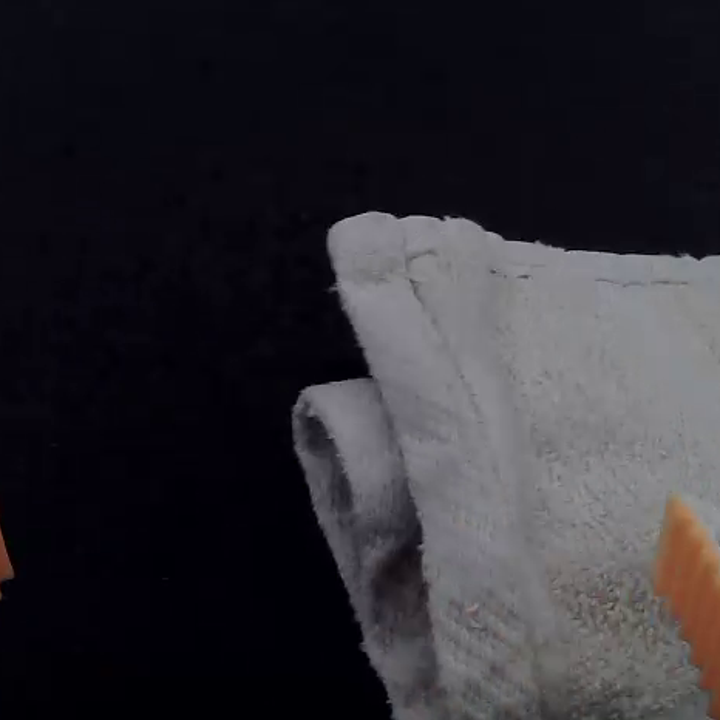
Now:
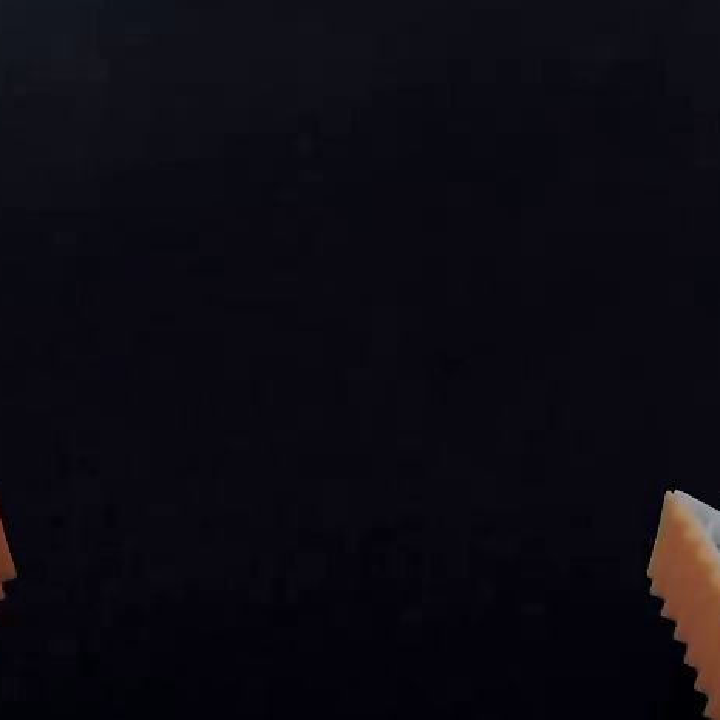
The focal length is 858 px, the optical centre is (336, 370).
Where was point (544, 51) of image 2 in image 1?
out of view
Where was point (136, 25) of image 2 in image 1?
out of view
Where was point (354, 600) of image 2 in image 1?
[272, 304]
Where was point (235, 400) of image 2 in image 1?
[127, 84]
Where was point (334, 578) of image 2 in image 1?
[245, 278]
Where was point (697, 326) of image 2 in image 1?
[660, 51]
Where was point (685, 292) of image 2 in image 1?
[643, 18]
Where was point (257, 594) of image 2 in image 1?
[147, 298]
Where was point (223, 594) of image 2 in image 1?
[104, 300]
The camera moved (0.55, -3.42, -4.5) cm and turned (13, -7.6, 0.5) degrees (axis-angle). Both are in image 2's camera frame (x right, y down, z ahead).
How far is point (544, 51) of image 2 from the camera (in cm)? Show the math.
Match in image 1: out of view, so can't triangulate
Depth ≈ 43.9 cm
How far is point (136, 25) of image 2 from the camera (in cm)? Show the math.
Match in image 1: out of view, so can't triangulate
Depth ≈ 45.2 cm
